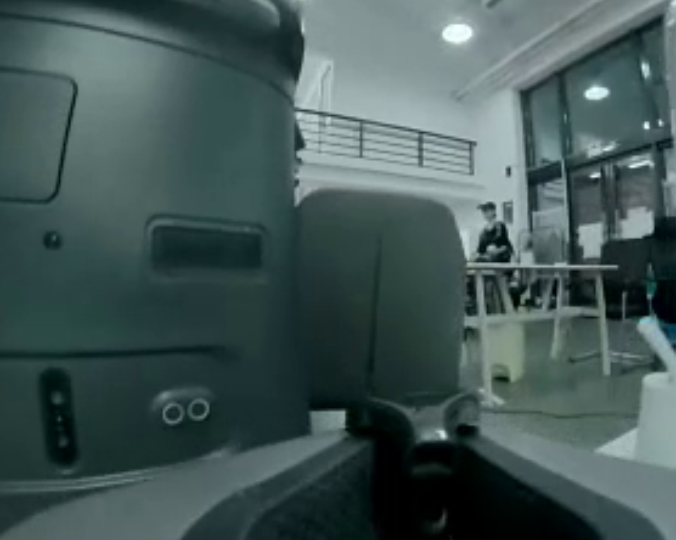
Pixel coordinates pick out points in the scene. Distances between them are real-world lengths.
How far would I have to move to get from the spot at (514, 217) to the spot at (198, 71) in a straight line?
Just about 653.6 centimeters.
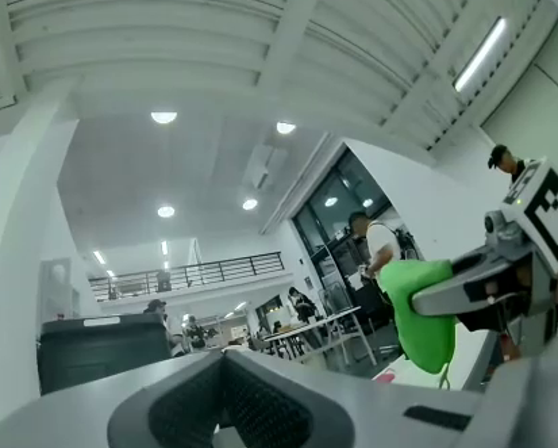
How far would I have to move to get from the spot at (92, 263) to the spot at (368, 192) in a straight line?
Just about 790.8 centimeters.
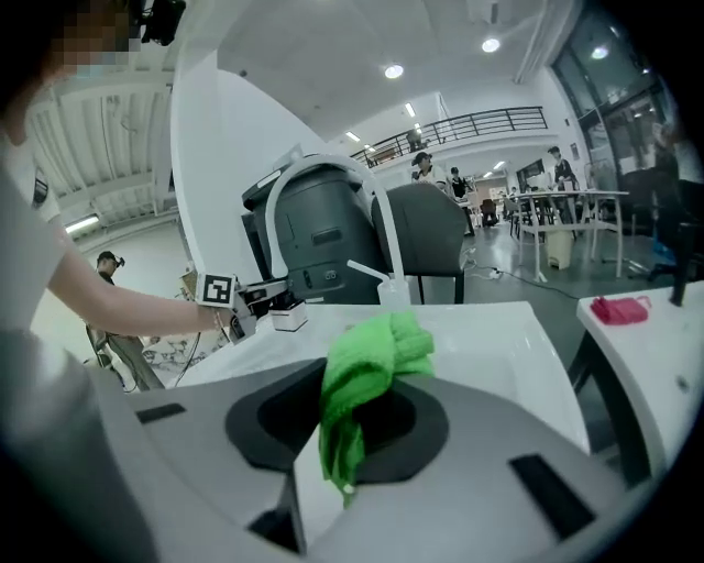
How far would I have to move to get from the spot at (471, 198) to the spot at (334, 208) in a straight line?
Just about 519.6 centimeters.
